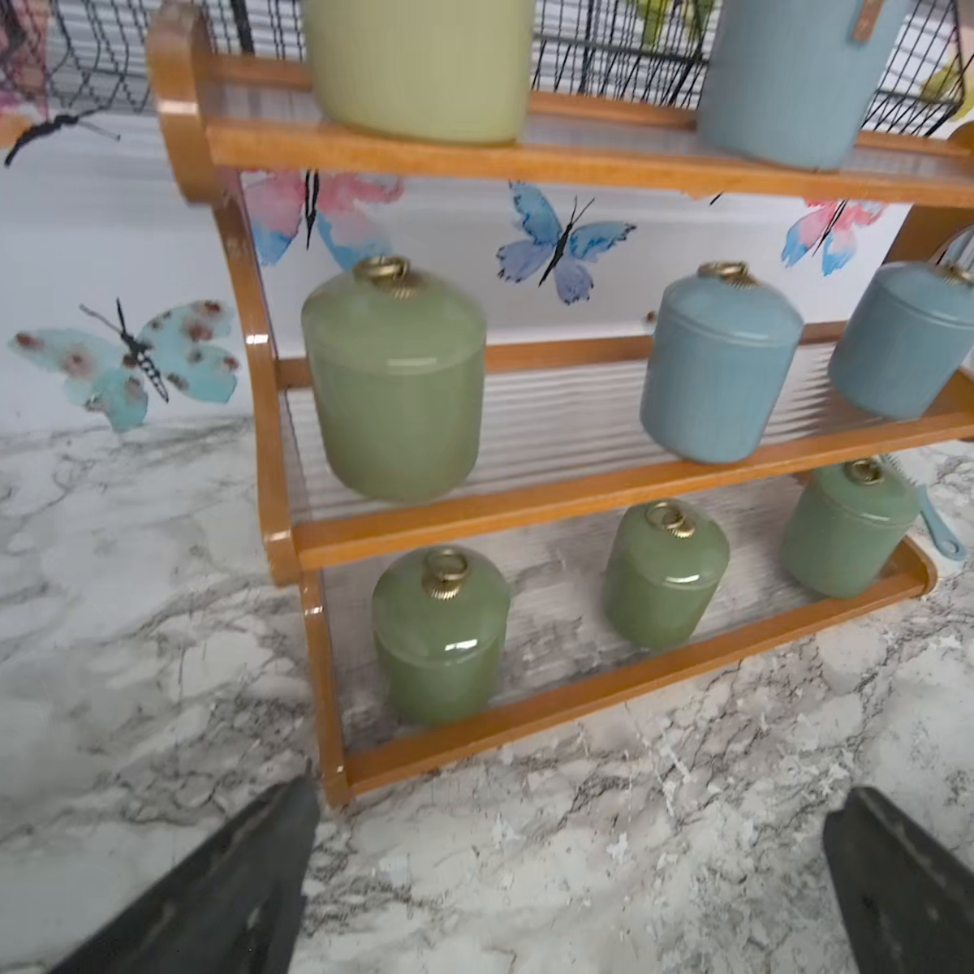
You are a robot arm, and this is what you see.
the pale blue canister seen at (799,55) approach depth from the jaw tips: 22.6 centimetres.
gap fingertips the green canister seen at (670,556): 25.6 centimetres.
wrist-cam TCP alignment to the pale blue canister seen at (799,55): Right 10.0 centimetres; up 14.0 centimetres.
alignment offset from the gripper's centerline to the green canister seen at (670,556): Right 6.5 centimetres; down 9.8 centimetres.
